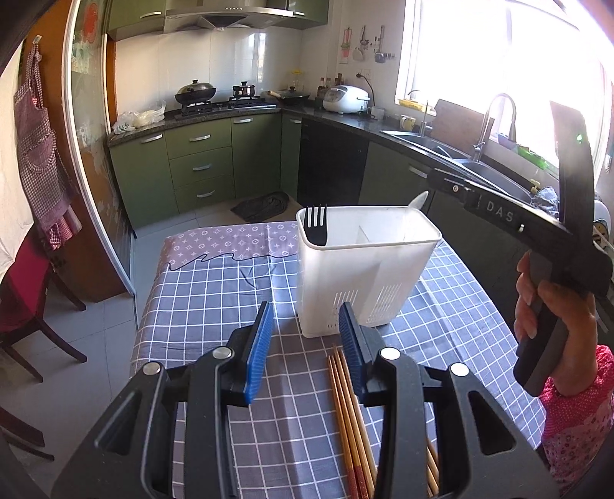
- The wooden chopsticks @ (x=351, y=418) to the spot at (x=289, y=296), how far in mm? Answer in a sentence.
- That's roughly 196 millimeters.
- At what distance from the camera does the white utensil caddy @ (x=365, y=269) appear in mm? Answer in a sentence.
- I'd estimate 214 millimeters.
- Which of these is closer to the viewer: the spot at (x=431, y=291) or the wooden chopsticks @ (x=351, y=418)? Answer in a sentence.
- The wooden chopsticks @ (x=351, y=418) are nearer.
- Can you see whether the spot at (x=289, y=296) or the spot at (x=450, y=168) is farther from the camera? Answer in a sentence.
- The spot at (x=450, y=168) is the more distant one.
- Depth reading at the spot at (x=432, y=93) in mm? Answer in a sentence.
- It's 1134 millimeters away.
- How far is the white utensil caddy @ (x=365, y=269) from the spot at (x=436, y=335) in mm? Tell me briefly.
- Estimated: 195 millimeters.
